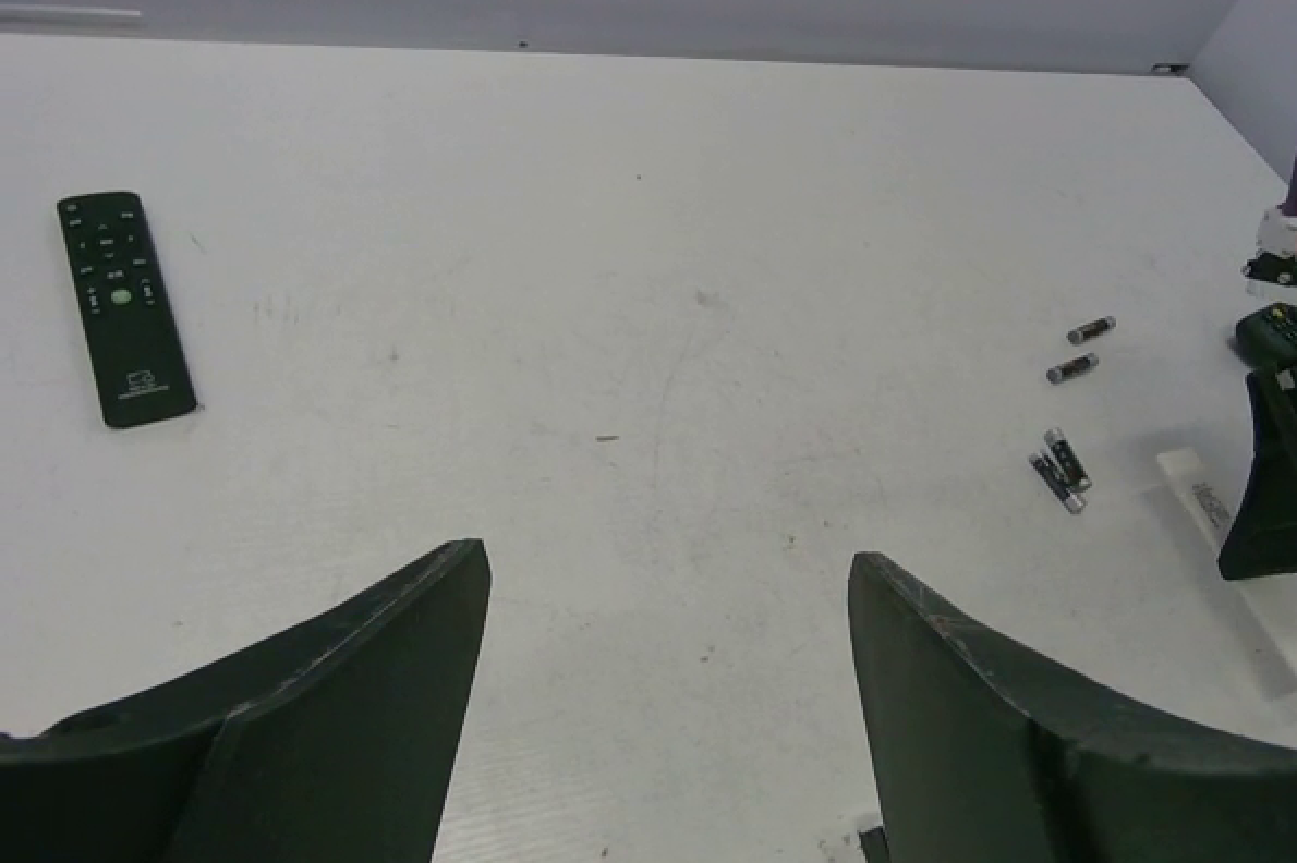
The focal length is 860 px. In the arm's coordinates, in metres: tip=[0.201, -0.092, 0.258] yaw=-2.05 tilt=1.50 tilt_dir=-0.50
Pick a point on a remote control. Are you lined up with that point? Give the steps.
Remote control: pixel (127, 321)
Where the gripper would land, going straight down: (541, 849)
Error right in the picture ≈ -0.237 m
Error up in the picture ≈ 0.232 m
Picture right, in the arm's axes = (cos(yaw), sin(yaw)) = (cos(-2.05), sin(-2.05)) = (-0.461, -0.887)
Picture up, in the arm's axes = (-sin(yaw), cos(yaw)) = (0.887, -0.461)
Move = error right · picture right + error up · picture up = -0.237 · (-0.461, -0.887) + 0.232 · (0.887, -0.461) = (0.315, 0.103) m
Target = tip + move = (0.201, -0.092) + (0.315, 0.103) = (0.516, 0.011) m
Distance to move = √(0.315² + 0.103²) = 0.331 m
Lined up (within 0.02 m)? 0.331 ≥ 0.02, so no
